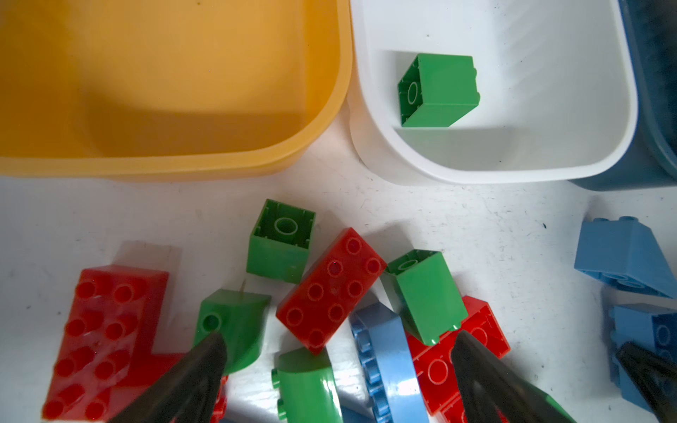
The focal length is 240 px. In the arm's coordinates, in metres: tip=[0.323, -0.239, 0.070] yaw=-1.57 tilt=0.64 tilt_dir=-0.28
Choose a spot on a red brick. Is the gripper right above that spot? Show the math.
Red brick: pixel (331, 289)
Where the gripper would land: (320, 313)
Gap right in the image: about 0.006 m
Gap up in the image: about 0.013 m
Image right, in the arm's axes = (cos(yaw), sin(yaw)) = (cos(-1.57), sin(-1.57)) = (0.001, -1.000)
Image up, in the arm's axes = (-sin(yaw), cos(yaw)) = (1.000, 0.001)
Move = gap right * image right + gap up * image up = 0.006 * (0.001, -1.000) + 0.013 * (1.000, 0.001) = (0.013, -0.006) m
Target = tip + move = (0.323, -0.239) + (0.013, -0.006) = (0.336, -0.245) m
Length of the move = sqrt(0.013^2 + (-0.006)^2) = 0.014 m
Lined up (within 0.02 m)? 0.014 < 0.02, so yes
